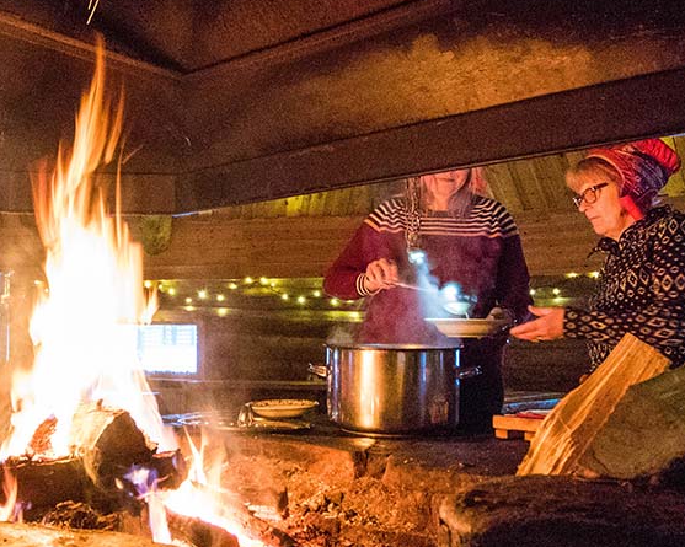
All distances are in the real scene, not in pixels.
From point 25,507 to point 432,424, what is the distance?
1.62 metres

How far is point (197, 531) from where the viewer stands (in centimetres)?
257

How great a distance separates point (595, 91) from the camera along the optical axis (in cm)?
250

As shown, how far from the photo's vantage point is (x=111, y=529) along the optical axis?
2.52 meters

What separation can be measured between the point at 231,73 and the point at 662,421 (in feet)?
6.99

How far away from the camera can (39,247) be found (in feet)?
29.0

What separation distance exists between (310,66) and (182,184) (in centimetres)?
108

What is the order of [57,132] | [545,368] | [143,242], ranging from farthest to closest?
1. [143,242]
2. [545,368]
3. [57,132]

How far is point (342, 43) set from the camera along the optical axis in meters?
2.75

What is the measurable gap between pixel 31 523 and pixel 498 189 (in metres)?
6.32

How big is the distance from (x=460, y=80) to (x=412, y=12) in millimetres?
318

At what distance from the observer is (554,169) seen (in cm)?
747

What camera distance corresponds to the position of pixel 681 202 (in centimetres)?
742

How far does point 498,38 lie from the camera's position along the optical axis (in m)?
2.51

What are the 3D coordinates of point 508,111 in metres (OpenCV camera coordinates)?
(0.60, -0.58, 2.68)

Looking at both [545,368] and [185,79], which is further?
[545,368]

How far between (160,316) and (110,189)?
5984 mm

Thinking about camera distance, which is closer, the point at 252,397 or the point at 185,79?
the point at 185,79

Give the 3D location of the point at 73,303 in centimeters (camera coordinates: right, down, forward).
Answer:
(-138, 15, 374)

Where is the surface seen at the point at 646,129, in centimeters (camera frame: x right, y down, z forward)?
(98, -46, 240)

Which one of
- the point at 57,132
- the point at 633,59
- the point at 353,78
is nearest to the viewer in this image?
the point at 633,59

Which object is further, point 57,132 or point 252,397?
point 252,397

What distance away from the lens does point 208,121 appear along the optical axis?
3409mm
